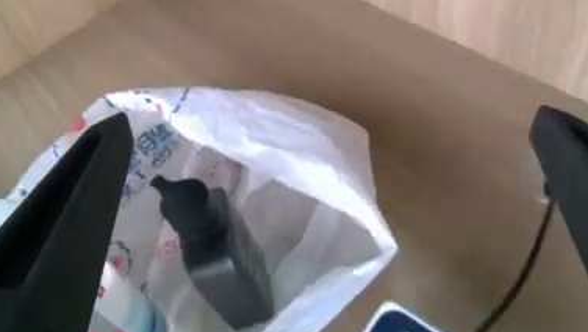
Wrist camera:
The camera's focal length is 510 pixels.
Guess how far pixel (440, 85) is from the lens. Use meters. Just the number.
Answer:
0.522
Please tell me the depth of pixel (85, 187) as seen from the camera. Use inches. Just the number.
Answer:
3.6
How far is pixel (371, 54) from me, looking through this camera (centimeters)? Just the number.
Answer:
57.2
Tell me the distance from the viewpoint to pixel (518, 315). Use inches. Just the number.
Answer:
14.4
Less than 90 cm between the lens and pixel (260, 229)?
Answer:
yes
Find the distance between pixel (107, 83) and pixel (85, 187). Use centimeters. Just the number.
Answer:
58.5
